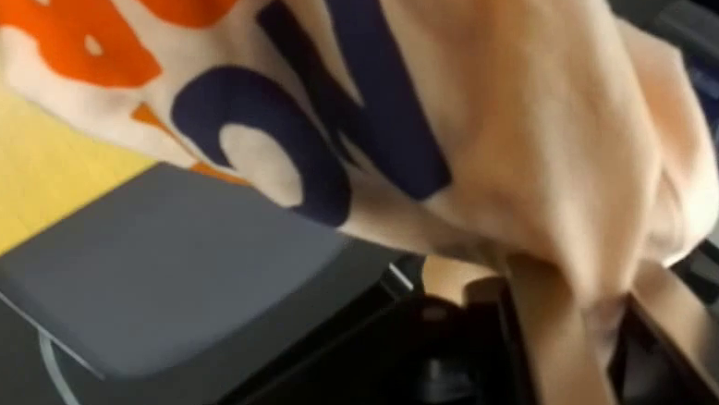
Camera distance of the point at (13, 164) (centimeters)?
approximately 36.0 centimeters
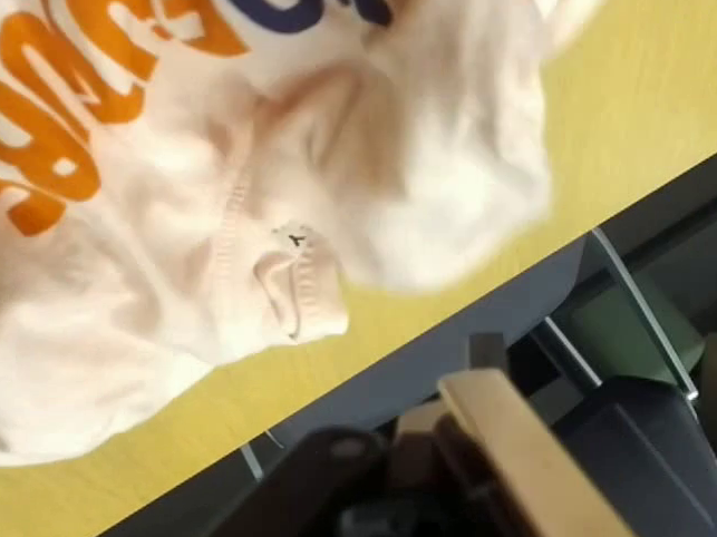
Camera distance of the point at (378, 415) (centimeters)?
approximately 109.9 centimeters
